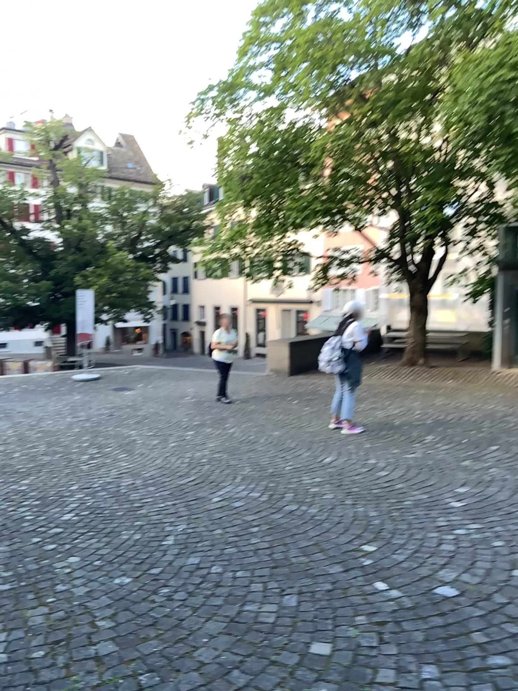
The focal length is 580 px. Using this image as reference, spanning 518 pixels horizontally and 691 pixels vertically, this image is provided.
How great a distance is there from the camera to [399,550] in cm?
315

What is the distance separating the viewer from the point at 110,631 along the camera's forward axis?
2475 mm

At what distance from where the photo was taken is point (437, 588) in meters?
2.70

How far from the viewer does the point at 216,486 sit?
461 cm

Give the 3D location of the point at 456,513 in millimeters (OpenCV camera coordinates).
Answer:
(1263, 1115, 3684)

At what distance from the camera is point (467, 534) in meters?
3.33

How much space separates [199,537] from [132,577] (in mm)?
612

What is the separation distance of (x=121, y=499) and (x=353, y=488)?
1.74 metres

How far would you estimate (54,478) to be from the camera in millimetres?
4969

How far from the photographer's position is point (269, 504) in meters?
4.08

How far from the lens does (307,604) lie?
262 cm

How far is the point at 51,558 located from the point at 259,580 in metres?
1.25

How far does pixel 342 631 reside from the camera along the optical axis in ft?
7.82

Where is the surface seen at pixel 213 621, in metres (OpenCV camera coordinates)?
(-0.20, 1.23, 2.52)

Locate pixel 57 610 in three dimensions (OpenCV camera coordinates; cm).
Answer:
(-94, 126, 269)
